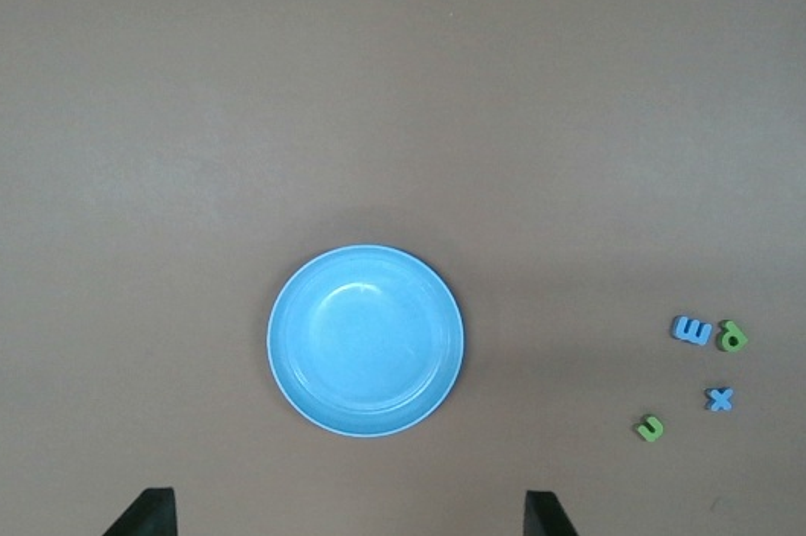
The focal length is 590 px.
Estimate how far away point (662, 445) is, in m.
0.646
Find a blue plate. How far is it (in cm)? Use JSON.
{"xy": [367, 326], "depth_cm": 61.9}
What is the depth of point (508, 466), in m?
0.647
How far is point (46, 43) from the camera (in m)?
0.579
